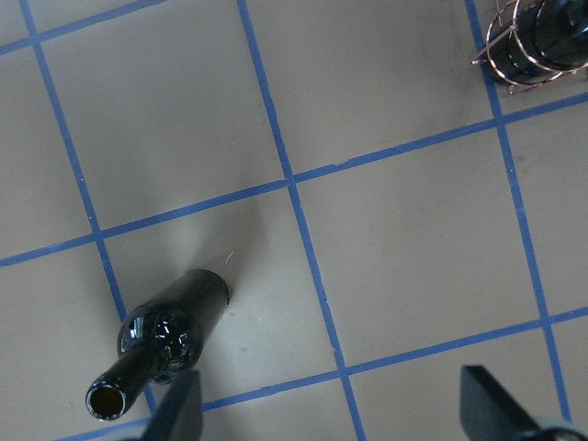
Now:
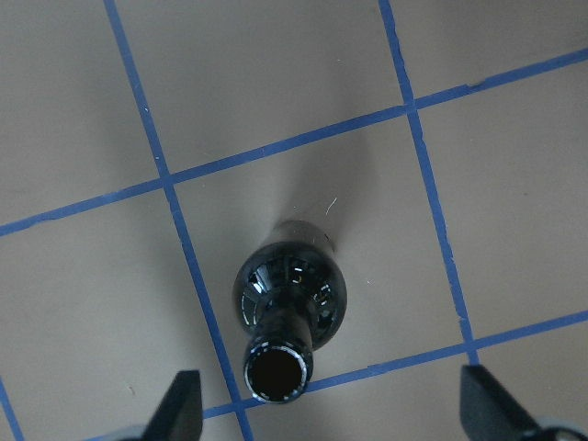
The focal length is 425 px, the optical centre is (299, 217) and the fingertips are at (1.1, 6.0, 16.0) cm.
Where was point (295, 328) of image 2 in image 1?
[134, 370]
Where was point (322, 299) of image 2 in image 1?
[181, 343]
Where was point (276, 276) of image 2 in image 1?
[147, 326]
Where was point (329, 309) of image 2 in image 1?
[186, 349]
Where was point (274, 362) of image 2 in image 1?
[104, 395]
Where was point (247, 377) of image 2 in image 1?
[89, 402]
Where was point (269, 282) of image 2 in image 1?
[141, 330]
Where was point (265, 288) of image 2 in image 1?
[137, 334]
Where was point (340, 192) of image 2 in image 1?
[237, 247]
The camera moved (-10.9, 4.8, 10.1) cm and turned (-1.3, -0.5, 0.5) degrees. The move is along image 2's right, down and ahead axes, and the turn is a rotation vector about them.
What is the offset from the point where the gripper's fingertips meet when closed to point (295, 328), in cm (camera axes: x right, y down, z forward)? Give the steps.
Match in image 1: (134, 370)
Lens distortion: small
With the camera's turn undone = (134, 370) rotated by (1.3, 0.5, -0.5) degrees = (141, 360)
Parallax in x = 141 - 295 = -154 px
Pixels from centre = 141 - 299 = -158 px
Depth = (focal length × move right - pixels from centre × move ahead) / parallax = (425 × (-10.9) - (-158) × 10.1) / (-154) = (-4632.5 - (-1595.8)) / (-154) = -3036.7 / (-154) = 19.7 cm
Right of the camera = (x - centre x) × depth / focal length = (295 - 299) × 19.7 / 425 = -0.2 cm
Down from the camera = (y - centre y) × depth / focal length = (328 - 217) × 19.7 / 425 = 5.1 cm
From the fingertips = (right, down, depth) - fingertips = (-0.2, 5.1, 19.7) - (1.1, 6.0, 16.0) = (-1.3, -0.9, 3.7) cm
Would closing now pinch that exact spot? no
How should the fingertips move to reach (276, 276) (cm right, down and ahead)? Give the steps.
Match in image 1: (147, 326)
Lens distortion: small
With the camera's turn undone = (147, 326) rotated by (1.3, 0.5, -0.5) degrees = (153, 317)
Parallax in x = 153 - 276 = -123 px
Pixels from centre = 153 - 299 = -146 px
Depth = (focal length × move right - pixels from centre × move ahead) / parallax = (425 × (-10.9) - (-146) × 10.1) / (-123) = (-4632.5 - (-1474.6)) / (-123) = -3157.9 / (-123) = 25.7 cm
Right of the camera = (x - centre x) × depth / focal length = (276 - 299) × 25.7 / 425 = -1.4 cm
Down from the camera = (y - centre y) × depth / focal length = (276 - 217) × 25.7 / 425 = 3.6 cm
From the fingertips = (right, down, depth) - fingertips = (-1.4, 3.6, 25.7) - (1.1, 6.0, 16.0) = (-2.5, -2.4, 9.7) cm
Would closing now pinch that exact spot? no
